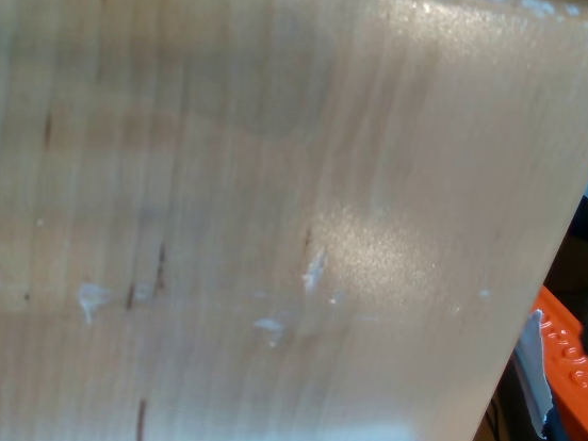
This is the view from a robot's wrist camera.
Input: When you look at this picture and think about how far things are from the camera, which would you say is nearer, point (46, 439) or point (352, 435)?
Output: point (46, 439)
Input: What distance is point (340, 429) from the camera at (cm)? Digits only.
Output: 14.7
Input: Is point (320, 436) less than 9.3 centimetres from the camera? Answer yes or no.
Output: No
Input: What is the distance between point (46, 439) and point (352, 435), measured point to point (cm)? Digits only.
Output: 6.5
Input: Estimate how far from the lens point (406, 405) is. Answer in cm. Digits only.
Output: 14.9
